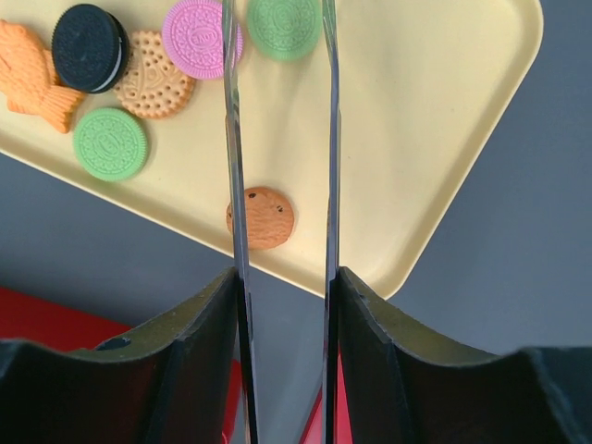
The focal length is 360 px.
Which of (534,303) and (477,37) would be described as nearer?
(477,37)

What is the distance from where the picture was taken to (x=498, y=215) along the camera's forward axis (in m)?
0.245

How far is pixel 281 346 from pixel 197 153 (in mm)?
148

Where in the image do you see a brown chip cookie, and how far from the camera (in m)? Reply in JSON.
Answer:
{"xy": [261, 217], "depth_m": 0.233}

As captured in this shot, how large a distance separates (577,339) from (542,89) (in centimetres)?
18.6

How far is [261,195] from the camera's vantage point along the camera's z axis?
0.230m

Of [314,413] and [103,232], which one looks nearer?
[103,232]

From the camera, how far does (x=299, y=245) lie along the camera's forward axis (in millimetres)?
246

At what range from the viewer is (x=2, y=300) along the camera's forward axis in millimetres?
233

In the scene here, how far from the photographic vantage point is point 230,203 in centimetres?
23.4

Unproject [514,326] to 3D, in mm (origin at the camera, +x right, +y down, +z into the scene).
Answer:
(162, 75, 266)

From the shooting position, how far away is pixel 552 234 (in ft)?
0.817

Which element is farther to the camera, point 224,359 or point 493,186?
point 493,186

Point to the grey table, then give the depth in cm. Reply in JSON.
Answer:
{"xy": [518, 305], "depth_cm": 26.2}

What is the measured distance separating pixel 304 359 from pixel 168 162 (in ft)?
0.554

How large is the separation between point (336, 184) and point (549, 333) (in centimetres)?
19.9

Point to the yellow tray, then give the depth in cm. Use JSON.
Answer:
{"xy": [444, 139], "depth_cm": 23.1}

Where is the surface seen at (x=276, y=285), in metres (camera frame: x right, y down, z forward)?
(-0.014, 0.042, 0.253)

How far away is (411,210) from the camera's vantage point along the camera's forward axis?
242 mm

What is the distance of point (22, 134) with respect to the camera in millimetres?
221
